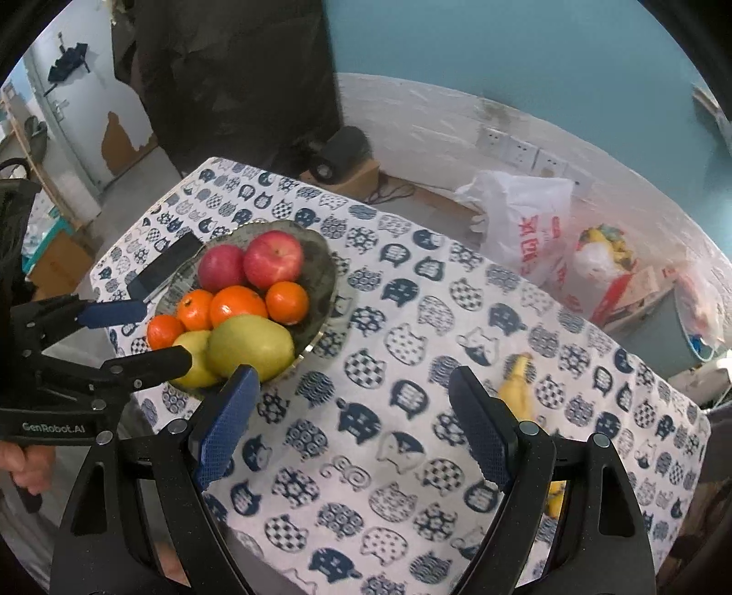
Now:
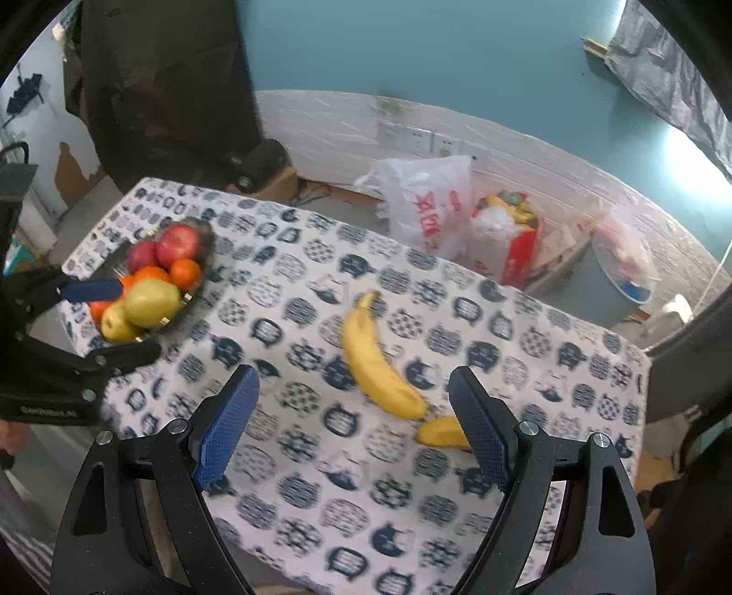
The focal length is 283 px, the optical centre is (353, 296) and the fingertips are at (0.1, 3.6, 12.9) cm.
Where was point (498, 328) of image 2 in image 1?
[623, 399]
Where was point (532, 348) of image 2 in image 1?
[641, 419]
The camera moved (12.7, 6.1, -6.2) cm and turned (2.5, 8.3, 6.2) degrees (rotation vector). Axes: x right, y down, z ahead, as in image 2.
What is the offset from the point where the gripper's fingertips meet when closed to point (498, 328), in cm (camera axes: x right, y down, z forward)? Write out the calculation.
Same point in image 1: (623, 399)
Lens distortion: too large to triangulate
Estimated depth ≈ 30.2 cm
Right of the camera ≈ 17.1 cm
Down from the camera ≈ 3.8 cm
From the fingertips = (right, down, depth) − fingertips = (17.1, 3.8, 30.2) − (0.1, 3.6, 12.9) = (17.0, 0.2, 17.3) cm
Between the fingers? no
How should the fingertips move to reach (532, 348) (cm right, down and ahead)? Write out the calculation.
Same point in image 1: (641, 419)
Lens distortion: too large to triangulate
Estimated depth ≈ 28.8 cm
Right of the camera ≈ 21.6 cm
Down from the camera ≈ 6.3 cm
From the fingertips = (right, down, depth) − fingertips = (21.6, 6.3, 28.8) − (0.1, 3.6, 12.9) = (21.5, 2.7, 15.9) cm
Between the fingers? no
